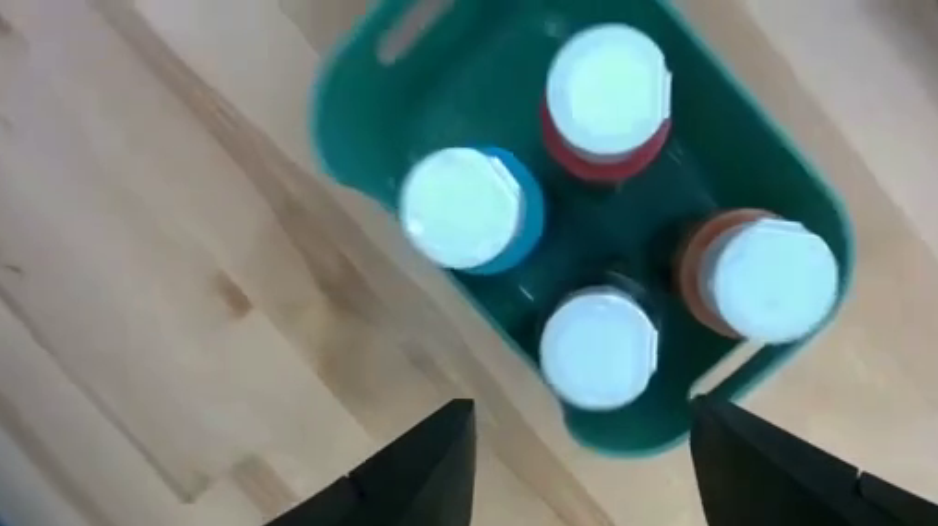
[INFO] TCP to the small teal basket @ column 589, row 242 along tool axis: 13.4 centimeters
